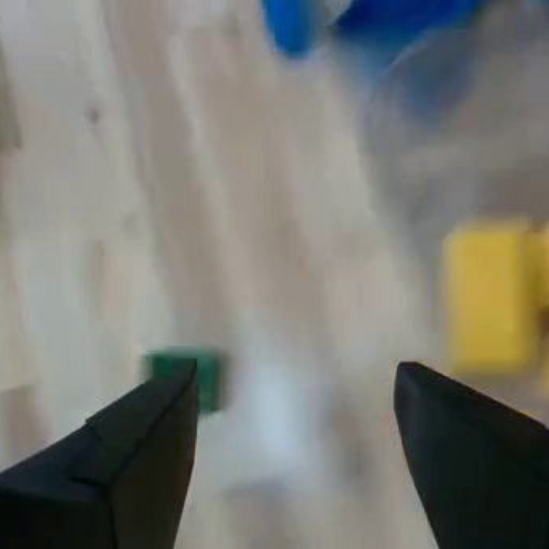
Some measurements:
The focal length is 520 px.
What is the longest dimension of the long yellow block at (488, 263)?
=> Approximately 6.7 centimetres.
